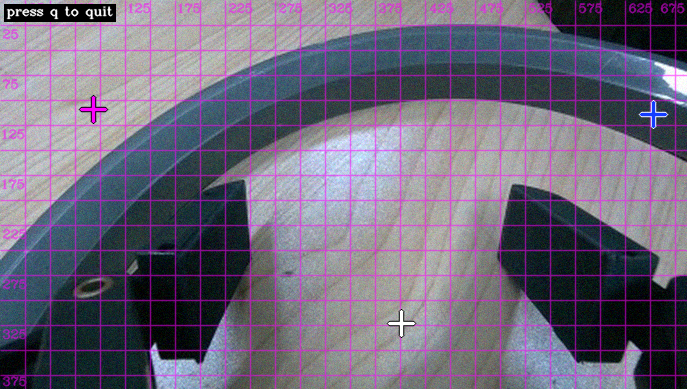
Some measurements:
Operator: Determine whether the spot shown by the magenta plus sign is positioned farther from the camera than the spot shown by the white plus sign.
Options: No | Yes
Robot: Yes
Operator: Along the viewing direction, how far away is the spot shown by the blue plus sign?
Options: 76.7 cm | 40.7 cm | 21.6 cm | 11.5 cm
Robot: 11.5 cm
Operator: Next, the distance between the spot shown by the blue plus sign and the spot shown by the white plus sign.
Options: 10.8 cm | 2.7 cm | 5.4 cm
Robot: 10.8 cm
